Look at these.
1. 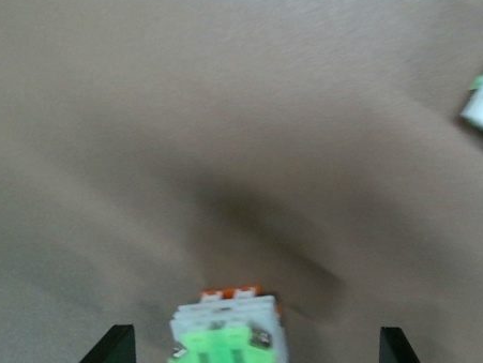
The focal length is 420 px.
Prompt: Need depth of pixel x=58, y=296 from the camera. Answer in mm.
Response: That's 180 mm.

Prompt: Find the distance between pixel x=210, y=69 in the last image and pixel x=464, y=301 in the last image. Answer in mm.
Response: About 129 mm apart.

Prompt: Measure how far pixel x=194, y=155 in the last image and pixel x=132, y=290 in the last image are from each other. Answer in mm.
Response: Around 63 mm.

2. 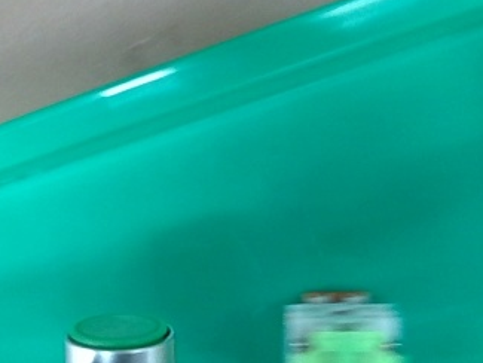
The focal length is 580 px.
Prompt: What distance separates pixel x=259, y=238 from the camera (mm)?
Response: Its depth is about 218 mm.

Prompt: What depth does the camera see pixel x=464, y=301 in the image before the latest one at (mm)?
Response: Roughly 153 mm from the viewpoint.

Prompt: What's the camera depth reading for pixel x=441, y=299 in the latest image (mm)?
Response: About 226 mm.

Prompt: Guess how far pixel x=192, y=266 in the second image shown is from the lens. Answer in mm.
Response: Roughly 221 mm from the viewpoint.

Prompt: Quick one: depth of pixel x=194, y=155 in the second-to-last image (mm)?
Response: 155 mm or so.

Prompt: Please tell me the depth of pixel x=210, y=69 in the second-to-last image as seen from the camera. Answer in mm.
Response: I'd estimate 145 mm.

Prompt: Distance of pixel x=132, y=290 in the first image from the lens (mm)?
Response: Its depth is about 174 mm.

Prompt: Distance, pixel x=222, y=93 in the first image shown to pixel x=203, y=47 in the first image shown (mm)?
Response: It's about 17 mm.

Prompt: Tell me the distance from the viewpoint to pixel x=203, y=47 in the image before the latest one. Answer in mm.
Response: The camera is 144 mm from pixel x=203, y=47 in the image before the latest one.

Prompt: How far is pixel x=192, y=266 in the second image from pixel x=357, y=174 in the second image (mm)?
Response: They're about 70 mm apart.

